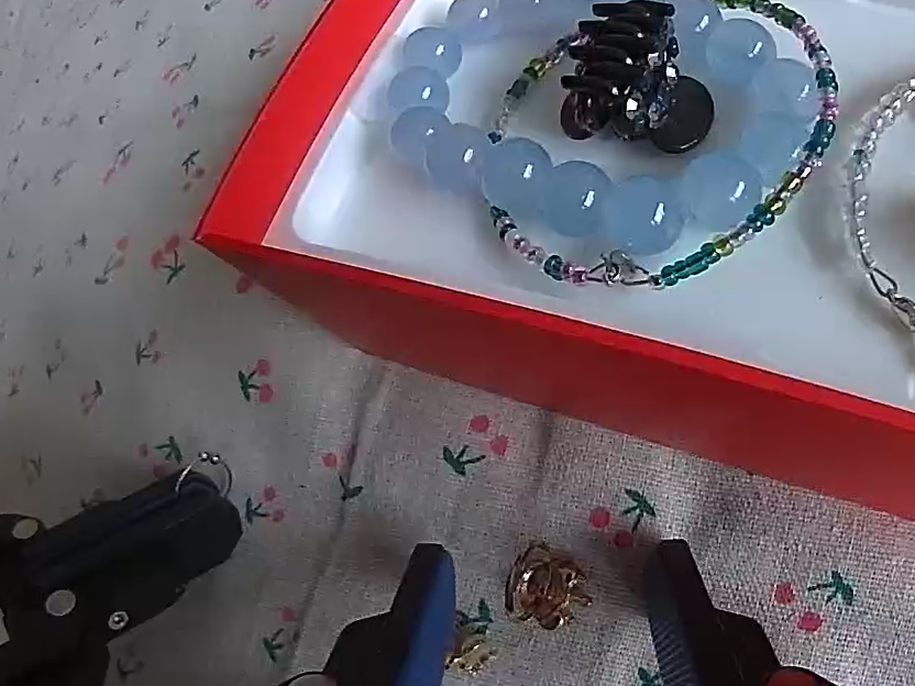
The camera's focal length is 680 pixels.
**Question:** From this vantage point, how far off is the red box (mm)? Number only.
**Answer:** 92

**Question:** Planning a pinch grasp on the gold earring: how wide is it (mm)? Number only.
**Answer:** 15

**Question:** Depth estimate for the gold earring, please. Use mm. Number only.
**Answer:** 124

